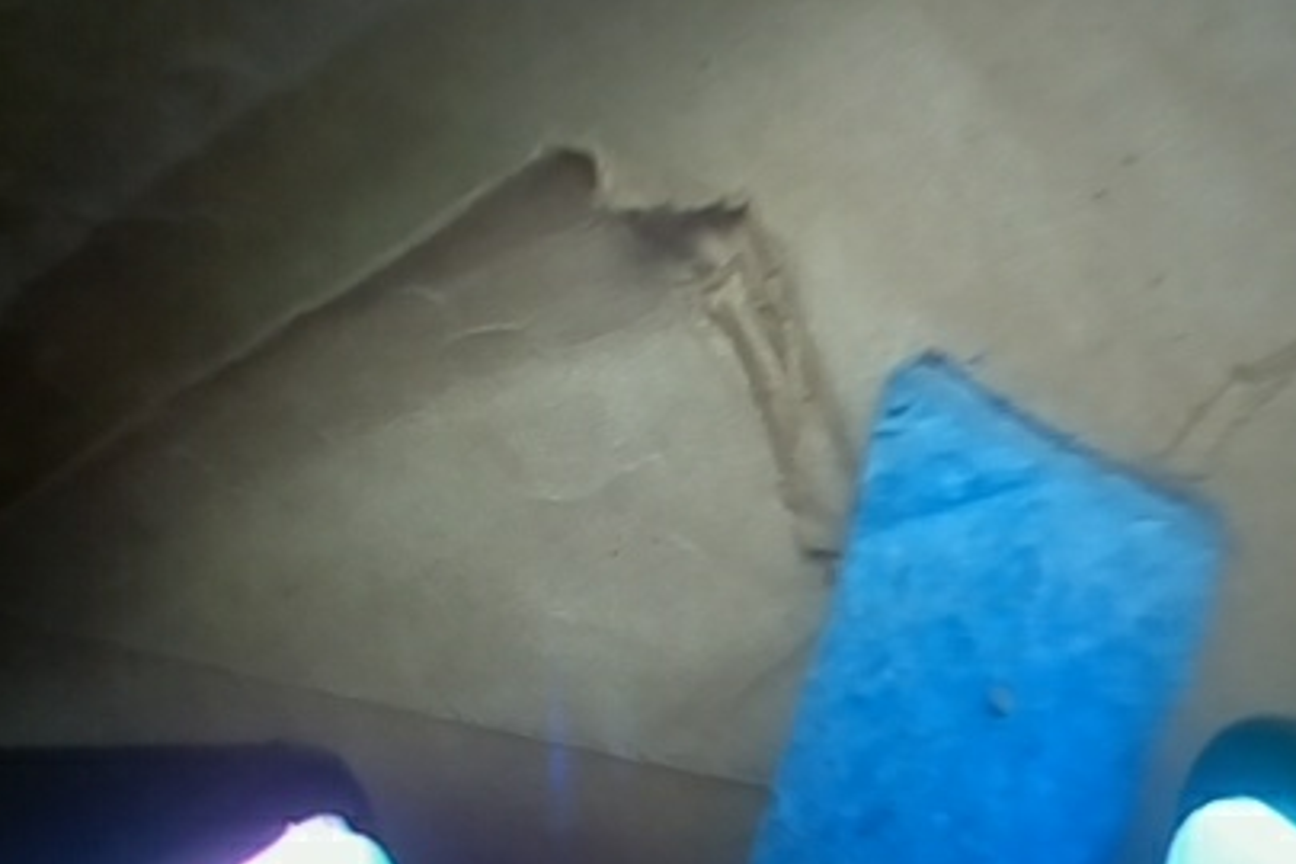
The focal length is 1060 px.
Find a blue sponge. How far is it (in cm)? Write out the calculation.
Location: (961, 785)
Edge pixels: (780, 765), (1113, 857)
Span in the image = √((1113 - 780)² + (857 - 765)²) = 345 px
Real span ≈ 2.4 cm
Distance = focal length · real span / span in the image = 1060 · 2.4 / 345 = 7.4 cm
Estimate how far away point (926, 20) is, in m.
0.106
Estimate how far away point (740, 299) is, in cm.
10.3
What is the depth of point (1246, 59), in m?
0.105
